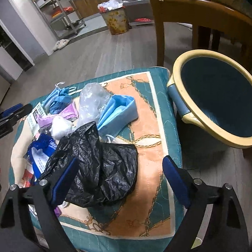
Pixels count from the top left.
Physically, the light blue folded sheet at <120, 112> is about 7cm in length.
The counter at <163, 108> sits 21cm from the camera.
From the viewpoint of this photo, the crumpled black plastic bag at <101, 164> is 15cm away.
